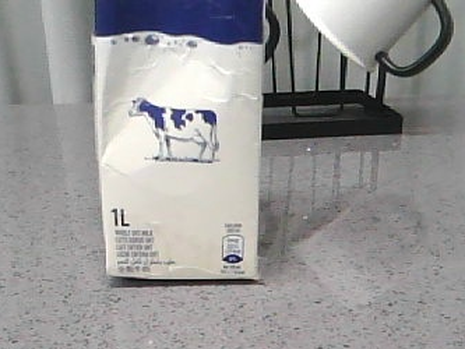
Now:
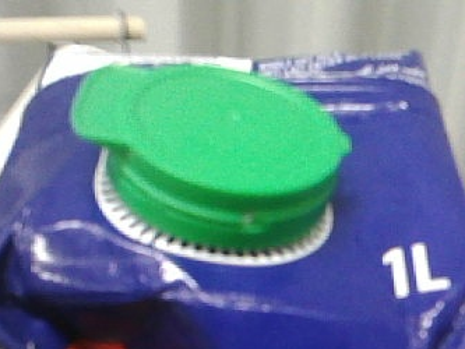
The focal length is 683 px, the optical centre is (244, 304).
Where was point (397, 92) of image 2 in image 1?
out of view
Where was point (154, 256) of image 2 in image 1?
out of view
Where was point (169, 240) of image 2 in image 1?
out of view
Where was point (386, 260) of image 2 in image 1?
out of view
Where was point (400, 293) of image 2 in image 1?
out of view
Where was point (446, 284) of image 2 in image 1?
out of view
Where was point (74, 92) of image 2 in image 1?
out of view
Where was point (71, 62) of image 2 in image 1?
out of view
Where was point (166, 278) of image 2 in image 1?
out of view
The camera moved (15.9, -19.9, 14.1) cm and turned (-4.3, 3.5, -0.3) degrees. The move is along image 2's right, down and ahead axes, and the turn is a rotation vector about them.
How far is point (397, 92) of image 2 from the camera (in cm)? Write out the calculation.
Same point in image 1: out of view, so can't triangulate
Depth by eye ≈ 9.9 cm
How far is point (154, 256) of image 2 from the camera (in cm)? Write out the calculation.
Same point in image 1: out of view, so can't triangulate
Depth by eye ≈ 7.4 cm
